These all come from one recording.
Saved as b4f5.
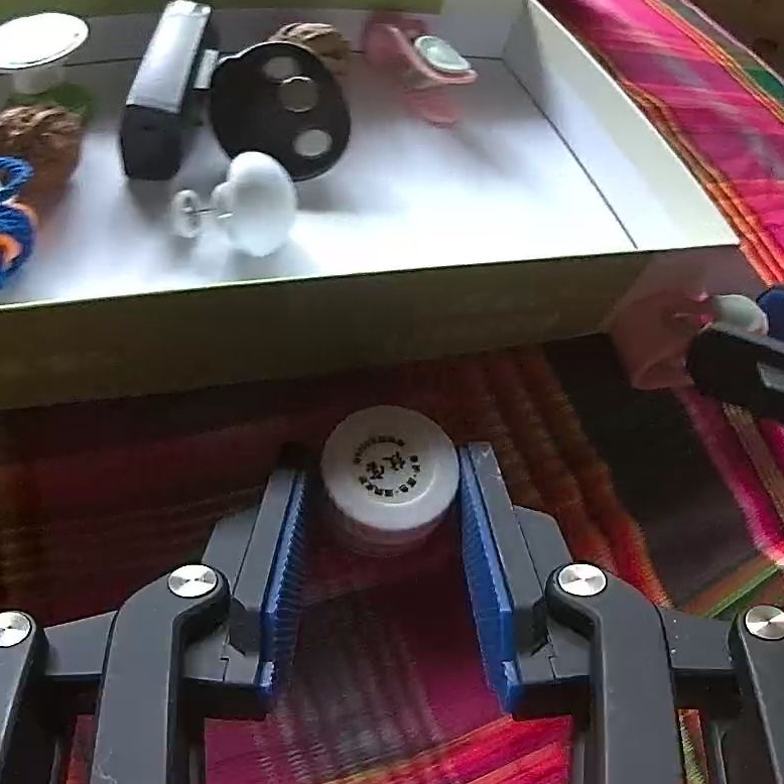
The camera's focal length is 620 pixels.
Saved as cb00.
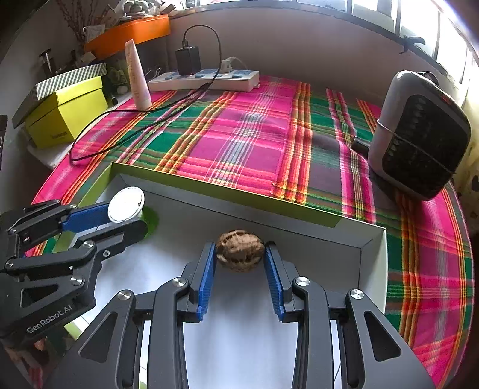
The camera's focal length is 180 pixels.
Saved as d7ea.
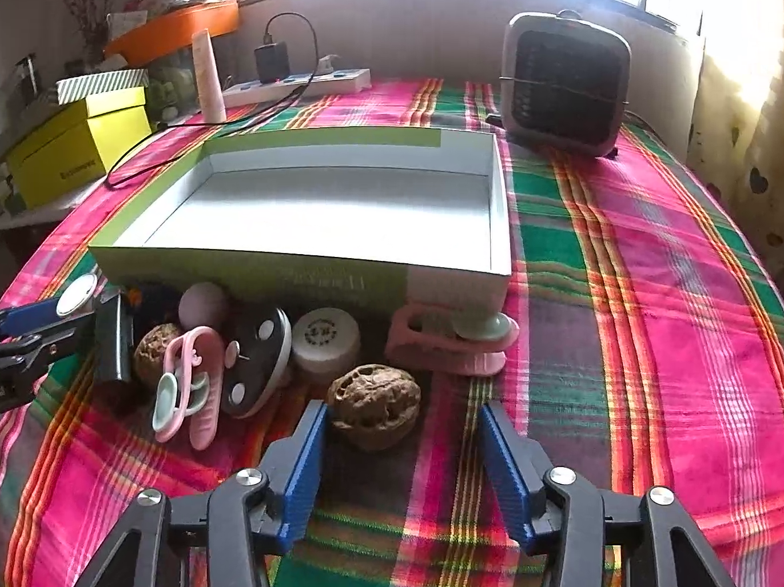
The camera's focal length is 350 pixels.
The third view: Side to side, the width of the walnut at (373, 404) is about 3.1 cm.
